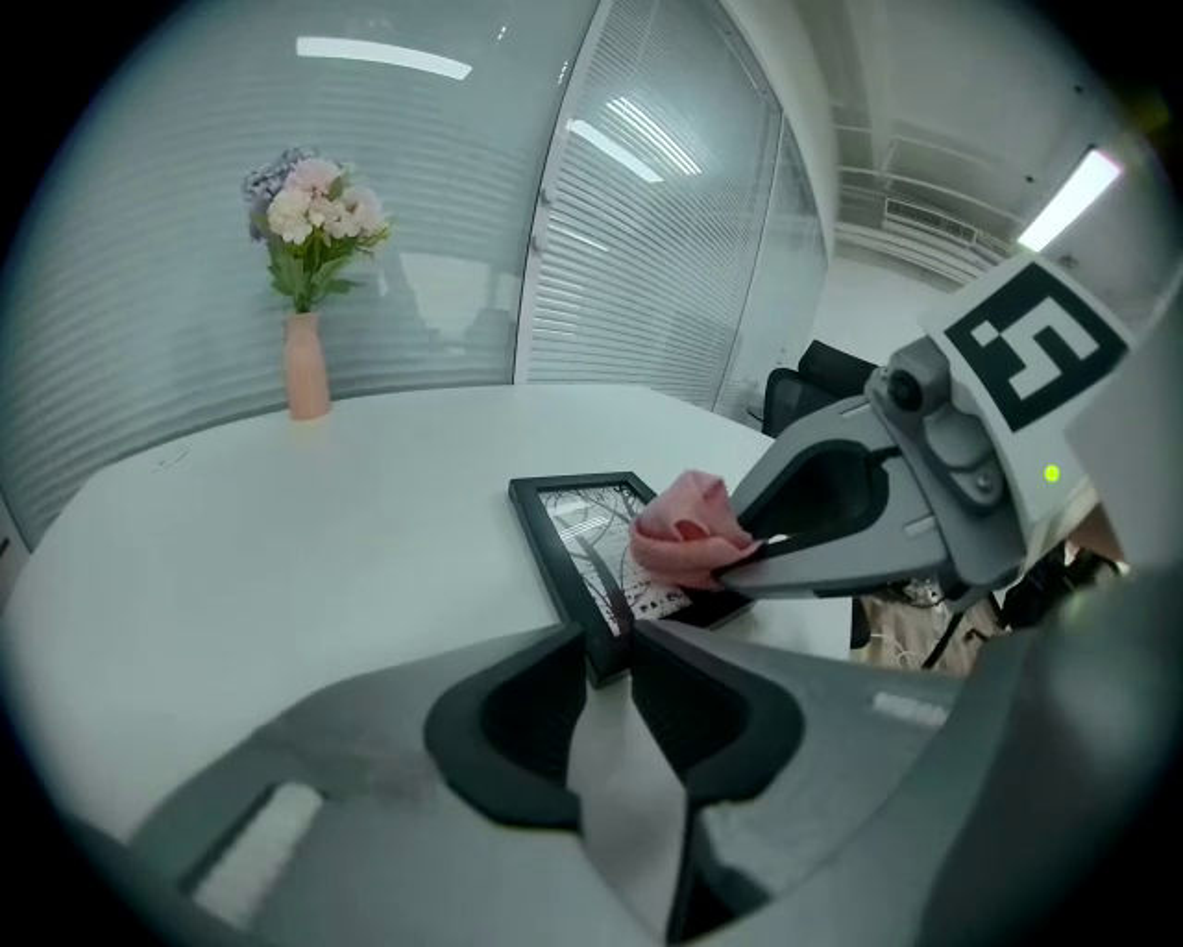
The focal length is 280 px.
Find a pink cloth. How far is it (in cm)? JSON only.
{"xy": [688, 533], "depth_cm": 11.3}
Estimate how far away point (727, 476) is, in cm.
33.5
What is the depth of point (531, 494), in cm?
19.6
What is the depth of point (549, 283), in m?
0.490
